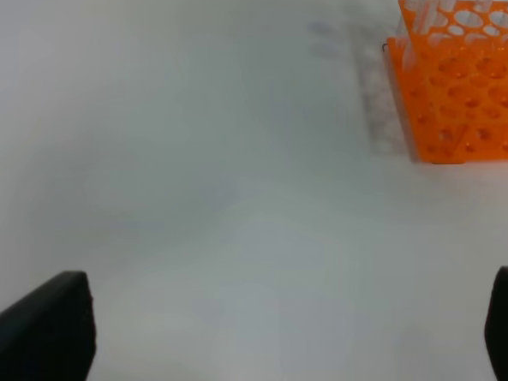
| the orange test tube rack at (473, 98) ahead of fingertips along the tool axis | 32 cm |
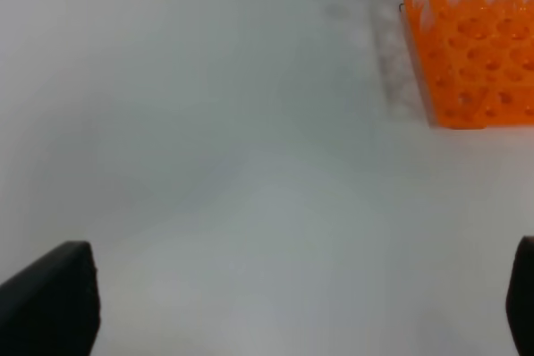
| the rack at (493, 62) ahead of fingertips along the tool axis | 32 cm |
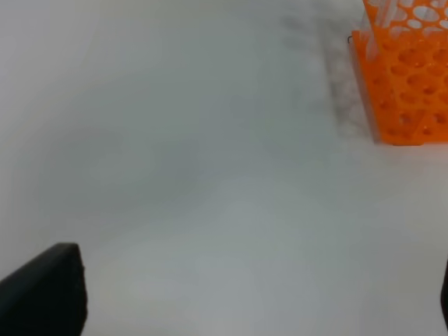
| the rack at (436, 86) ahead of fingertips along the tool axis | 31 cm |
